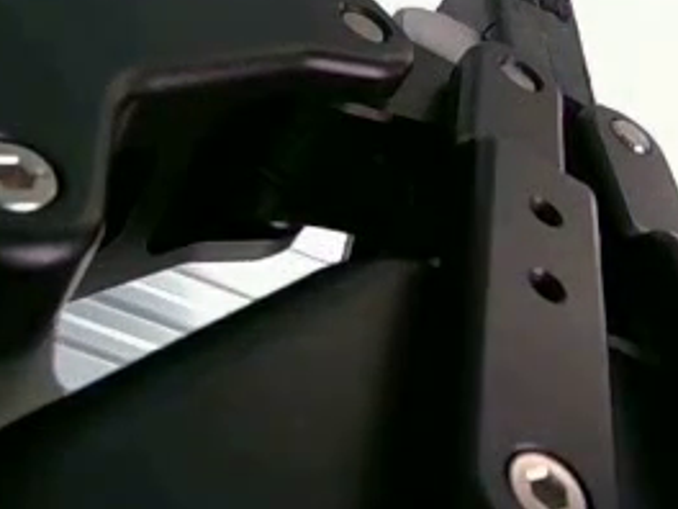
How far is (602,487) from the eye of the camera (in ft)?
0.24

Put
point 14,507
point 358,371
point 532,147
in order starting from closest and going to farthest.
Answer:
point 14,507 < point 358,371 < point 532,147

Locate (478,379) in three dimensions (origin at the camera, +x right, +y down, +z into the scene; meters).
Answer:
(0.010, 0.009, 0.076)

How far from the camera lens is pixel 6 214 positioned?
0.07 metres

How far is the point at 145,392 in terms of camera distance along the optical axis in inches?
2.85

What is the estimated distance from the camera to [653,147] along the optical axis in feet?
0.44

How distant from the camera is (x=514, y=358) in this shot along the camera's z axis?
7.9cm

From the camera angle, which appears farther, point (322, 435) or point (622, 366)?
point (622, 366)

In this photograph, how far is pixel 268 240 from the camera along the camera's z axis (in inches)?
4.44

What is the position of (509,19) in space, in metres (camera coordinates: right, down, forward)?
(0.025, -0.034, 0.144)

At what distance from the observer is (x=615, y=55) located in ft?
1.27

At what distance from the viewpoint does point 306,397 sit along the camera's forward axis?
0.256ft

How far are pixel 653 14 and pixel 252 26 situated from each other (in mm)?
303

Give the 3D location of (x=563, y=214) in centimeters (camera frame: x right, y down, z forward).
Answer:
(2.2, -0.4, 10.0)

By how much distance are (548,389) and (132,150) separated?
1.76 inches

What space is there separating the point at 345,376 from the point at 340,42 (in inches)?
1.78

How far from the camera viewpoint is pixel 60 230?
0.07 metres

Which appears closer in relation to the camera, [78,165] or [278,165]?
[78,165]

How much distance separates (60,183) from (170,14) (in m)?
0.03

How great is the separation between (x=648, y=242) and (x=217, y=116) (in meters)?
0.05

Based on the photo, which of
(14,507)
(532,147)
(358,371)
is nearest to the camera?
(14,507)
